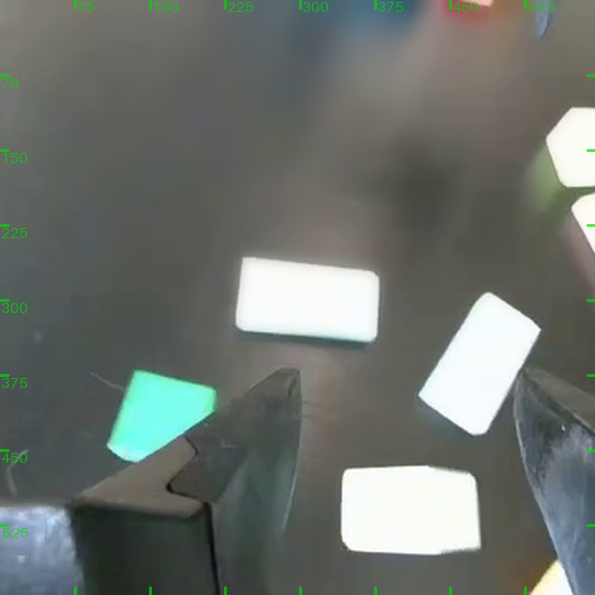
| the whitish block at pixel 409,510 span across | 3.5cm |
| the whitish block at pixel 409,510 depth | 22.4cm |
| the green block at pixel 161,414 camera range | 19.4cm |
